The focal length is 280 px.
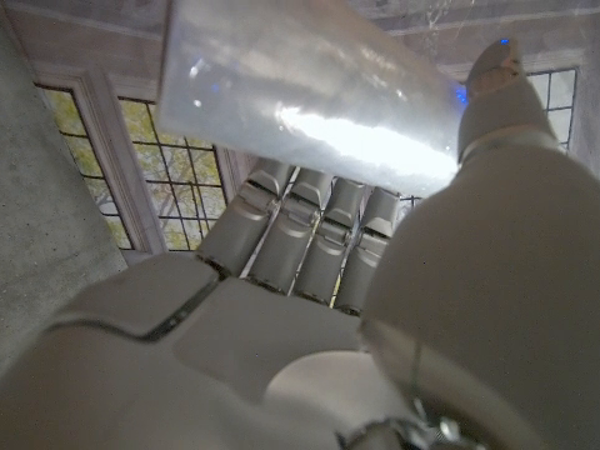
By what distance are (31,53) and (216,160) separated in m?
0.355

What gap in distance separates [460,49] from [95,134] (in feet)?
2.385

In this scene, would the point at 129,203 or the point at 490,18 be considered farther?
the point at 129,203

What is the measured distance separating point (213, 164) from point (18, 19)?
1.254ft

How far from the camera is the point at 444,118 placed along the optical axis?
95 millimetres

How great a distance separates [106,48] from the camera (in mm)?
544

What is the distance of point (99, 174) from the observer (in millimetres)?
618

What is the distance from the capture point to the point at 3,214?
58.3cm

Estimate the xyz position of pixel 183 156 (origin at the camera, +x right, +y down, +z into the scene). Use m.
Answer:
(-0.234, -0.127, 0.594)

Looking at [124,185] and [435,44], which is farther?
[124,185]

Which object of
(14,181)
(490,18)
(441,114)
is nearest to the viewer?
(441,114)

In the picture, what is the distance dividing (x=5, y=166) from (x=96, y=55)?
281 mm

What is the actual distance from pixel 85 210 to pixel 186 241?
33.4cm

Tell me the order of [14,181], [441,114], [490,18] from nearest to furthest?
[441,114] < [490,18] < [14,181]

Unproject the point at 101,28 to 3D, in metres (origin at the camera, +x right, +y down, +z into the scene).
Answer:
(-0.347, -0.321, 0.536)

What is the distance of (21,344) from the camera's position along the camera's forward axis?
570 mm

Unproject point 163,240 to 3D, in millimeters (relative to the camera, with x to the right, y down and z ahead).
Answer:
(-304, 34, 655)

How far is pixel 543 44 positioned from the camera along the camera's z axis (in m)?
0.514

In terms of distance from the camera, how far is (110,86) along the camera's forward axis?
563mm

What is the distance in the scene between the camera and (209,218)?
62.7 centimetres

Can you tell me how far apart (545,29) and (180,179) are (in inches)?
30.54

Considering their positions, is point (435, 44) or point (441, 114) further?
point (435, 44)

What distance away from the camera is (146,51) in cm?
54.1
